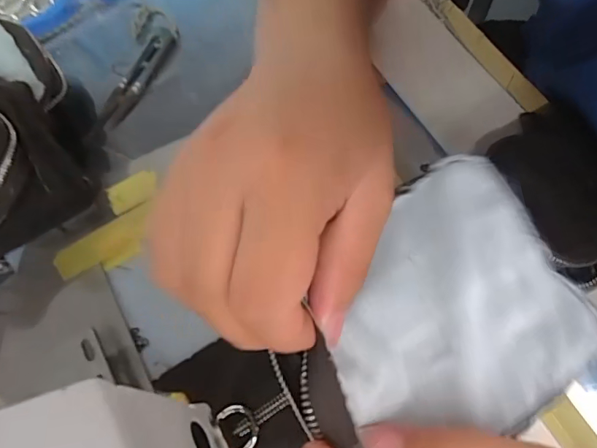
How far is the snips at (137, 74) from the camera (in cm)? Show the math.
Endpoints: (174, 28), (102, 130)
Actual span ≈ 11.2 cm
Span in the image = sqrt((174 - 102)^2 + (130 - 28)^2) = 125 px
Focal length ≈ 430 px
Depth = focal length * actual span / span in the image = 430 * 11.2 / 125 = 38.5 cm
